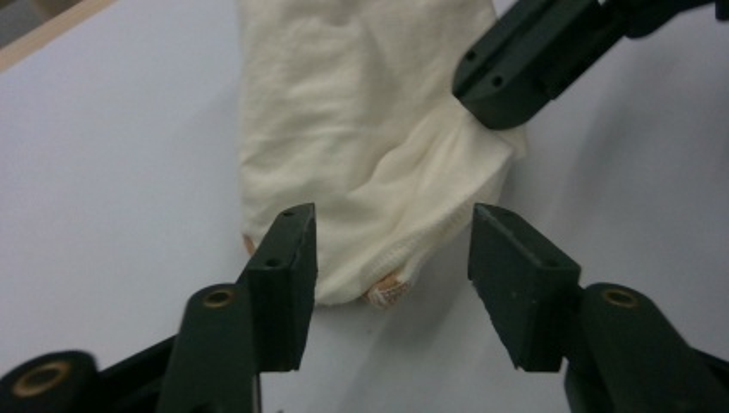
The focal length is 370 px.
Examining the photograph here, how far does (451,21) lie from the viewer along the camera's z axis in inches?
6.08

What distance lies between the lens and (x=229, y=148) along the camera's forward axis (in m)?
0.214

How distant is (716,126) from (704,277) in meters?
0.084

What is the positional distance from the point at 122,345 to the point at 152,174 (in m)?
0.096

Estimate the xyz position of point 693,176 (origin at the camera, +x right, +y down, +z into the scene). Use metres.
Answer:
(0.147, -0.014, 0.164)

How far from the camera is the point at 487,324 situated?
0.469ft

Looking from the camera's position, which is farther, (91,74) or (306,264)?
(91,74)

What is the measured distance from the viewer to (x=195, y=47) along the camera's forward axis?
10.99 inches

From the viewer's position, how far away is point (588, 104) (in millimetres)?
195

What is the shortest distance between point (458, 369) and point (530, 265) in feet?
0.272

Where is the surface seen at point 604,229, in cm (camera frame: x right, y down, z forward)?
(10.2, 1.0, 15.6)

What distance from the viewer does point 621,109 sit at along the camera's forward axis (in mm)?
191

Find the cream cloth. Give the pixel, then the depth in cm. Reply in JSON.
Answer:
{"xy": [361, 145], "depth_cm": 13.5}

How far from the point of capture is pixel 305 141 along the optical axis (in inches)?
4.82

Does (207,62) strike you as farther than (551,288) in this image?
Yes

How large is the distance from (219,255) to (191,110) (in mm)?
113

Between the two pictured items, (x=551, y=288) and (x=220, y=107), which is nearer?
(x=551, y=288)

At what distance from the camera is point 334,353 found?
0.476 ft
